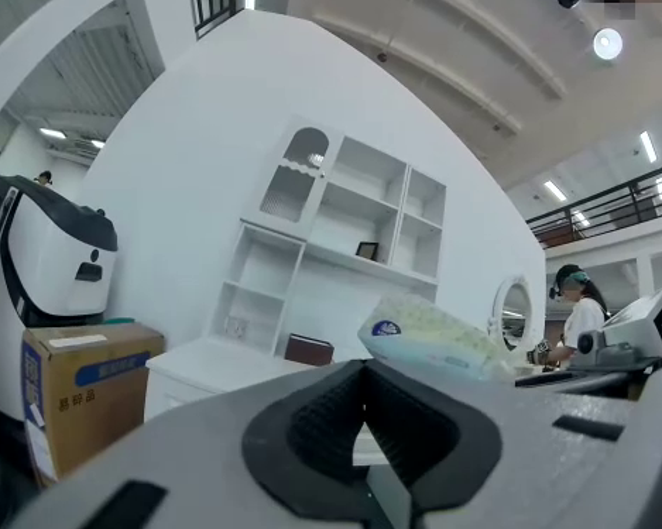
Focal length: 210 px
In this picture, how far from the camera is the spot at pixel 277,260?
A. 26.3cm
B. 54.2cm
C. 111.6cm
C
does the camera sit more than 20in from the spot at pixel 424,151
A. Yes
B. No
A
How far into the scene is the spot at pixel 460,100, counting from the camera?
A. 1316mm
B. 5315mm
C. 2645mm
C
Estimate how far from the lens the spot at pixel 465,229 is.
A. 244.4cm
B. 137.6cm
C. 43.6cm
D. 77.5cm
B
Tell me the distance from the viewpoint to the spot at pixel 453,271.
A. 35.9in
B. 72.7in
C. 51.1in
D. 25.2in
C
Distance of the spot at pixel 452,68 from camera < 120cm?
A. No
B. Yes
A
